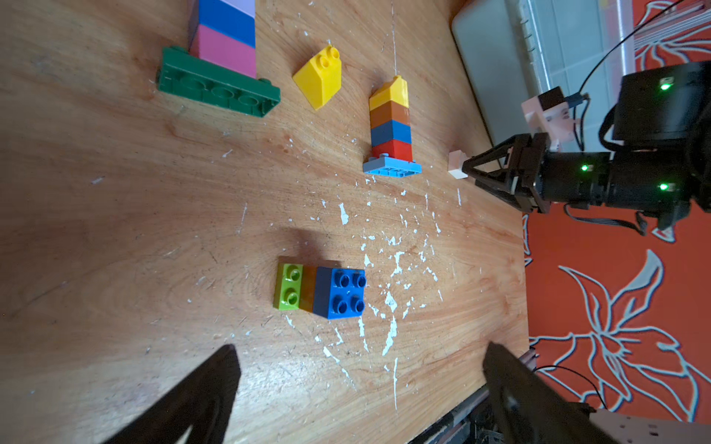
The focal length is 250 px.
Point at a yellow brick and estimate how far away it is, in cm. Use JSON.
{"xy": [317, 79], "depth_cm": 20.2}
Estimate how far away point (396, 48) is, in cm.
32.2
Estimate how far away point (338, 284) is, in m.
0.167
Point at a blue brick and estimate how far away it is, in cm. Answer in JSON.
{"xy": [339, 301], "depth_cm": 16.6}
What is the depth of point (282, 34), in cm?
21.0
